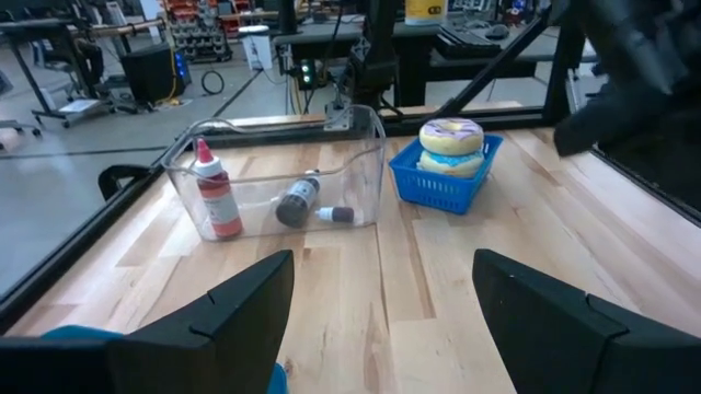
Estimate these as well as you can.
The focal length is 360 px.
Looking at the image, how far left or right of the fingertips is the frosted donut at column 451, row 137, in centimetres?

11.0cm to the right

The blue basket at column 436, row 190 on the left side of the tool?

nope

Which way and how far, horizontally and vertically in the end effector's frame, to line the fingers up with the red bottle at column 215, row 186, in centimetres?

16.6cm to the left and 6.5cm down

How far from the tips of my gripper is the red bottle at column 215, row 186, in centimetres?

about 33.2cm

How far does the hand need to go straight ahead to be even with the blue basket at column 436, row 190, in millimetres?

about 326mm

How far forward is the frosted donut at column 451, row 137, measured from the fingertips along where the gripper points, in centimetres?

about 34.4cm

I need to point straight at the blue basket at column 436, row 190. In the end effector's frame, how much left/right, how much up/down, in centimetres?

9.2cm to the right and 8.5cm down

